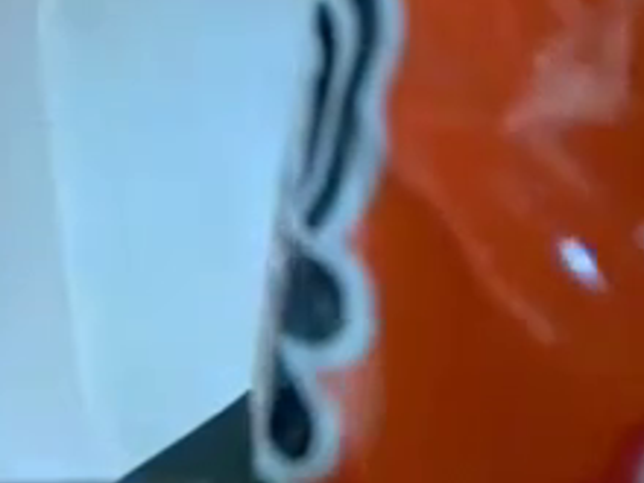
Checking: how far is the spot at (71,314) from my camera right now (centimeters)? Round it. 20
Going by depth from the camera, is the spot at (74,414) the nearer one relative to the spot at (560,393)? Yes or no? No
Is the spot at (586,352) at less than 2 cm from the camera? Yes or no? No
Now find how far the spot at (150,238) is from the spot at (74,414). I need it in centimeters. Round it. 4
